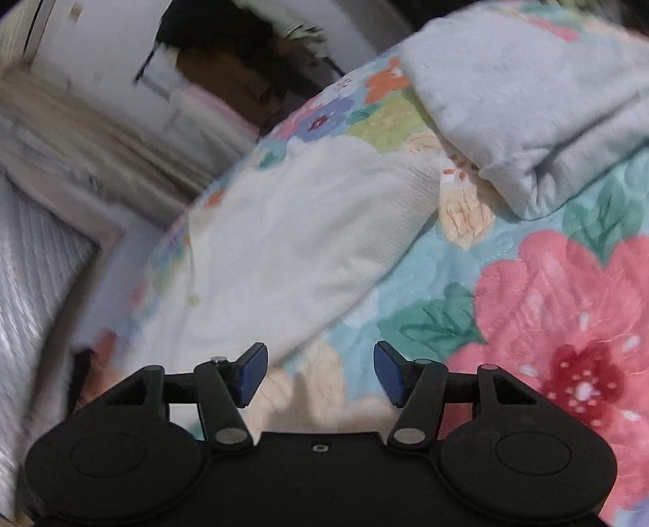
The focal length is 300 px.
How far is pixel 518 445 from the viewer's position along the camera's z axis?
4.5 centimetres

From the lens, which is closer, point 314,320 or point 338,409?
point 338,409

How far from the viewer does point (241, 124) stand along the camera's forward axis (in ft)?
3.148

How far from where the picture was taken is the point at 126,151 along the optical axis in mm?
1245

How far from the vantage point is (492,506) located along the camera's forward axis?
0.033 meters

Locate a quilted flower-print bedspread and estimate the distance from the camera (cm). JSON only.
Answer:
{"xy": [527, 308], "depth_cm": 11.6}

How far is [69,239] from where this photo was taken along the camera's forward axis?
1102 millimetres

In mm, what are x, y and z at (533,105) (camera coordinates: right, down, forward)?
(129, -105, 124)

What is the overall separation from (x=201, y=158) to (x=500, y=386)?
1.718 metres

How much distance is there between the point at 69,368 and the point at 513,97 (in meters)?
1.368

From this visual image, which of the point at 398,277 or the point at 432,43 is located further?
the point at 432,43

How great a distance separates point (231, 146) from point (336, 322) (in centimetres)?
98.5

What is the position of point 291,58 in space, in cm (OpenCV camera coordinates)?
(-9.2, -71.2, 77.9)

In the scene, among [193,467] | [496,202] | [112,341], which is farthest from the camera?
[112,341]

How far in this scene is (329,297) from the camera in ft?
0.720

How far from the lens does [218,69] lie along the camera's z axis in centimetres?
81.2

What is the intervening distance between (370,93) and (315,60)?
0.619 metres

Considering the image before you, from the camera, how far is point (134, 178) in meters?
1.230
